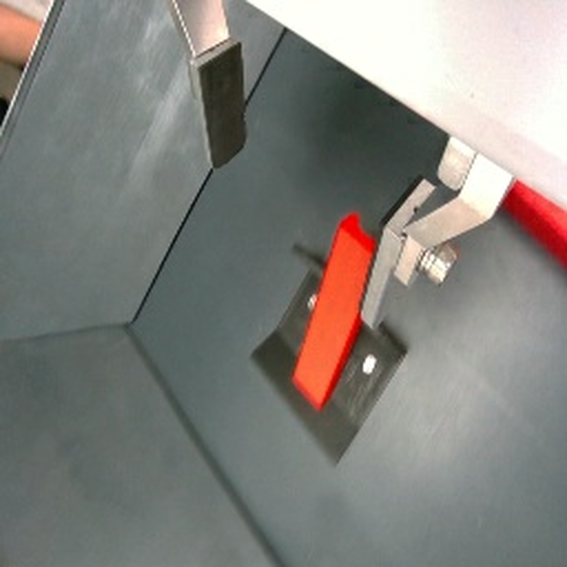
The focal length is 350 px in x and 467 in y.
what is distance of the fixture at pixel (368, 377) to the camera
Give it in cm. 34.9 centimetres or so.
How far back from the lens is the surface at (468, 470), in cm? That's 31.5 centimetres.
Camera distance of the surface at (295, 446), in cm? The surface at (295, 446) sits about 38.2 centimetres away.
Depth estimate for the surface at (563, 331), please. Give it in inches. Close to 11.6 inches.
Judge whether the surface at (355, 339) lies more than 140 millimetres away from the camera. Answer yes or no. yes
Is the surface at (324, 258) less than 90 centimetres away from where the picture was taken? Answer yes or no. yes
